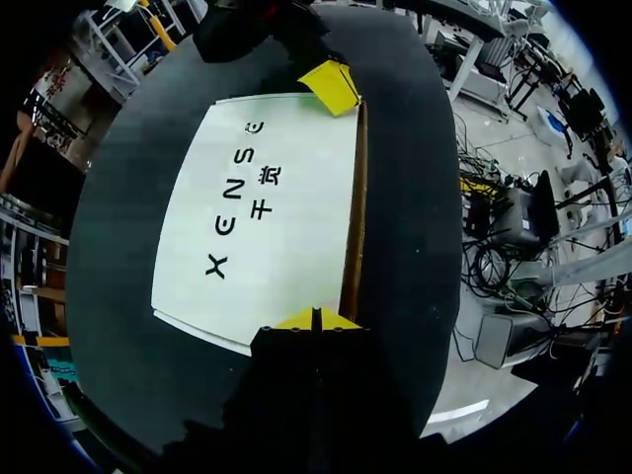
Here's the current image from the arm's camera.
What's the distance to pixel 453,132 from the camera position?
17.3 centimetres
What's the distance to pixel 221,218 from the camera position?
12.4 centimetres
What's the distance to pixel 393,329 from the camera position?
13.8 centimetres
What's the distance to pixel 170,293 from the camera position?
11.6 centimetres
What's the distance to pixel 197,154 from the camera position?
13.8 centimetres
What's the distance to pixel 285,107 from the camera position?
13.8 centimetres
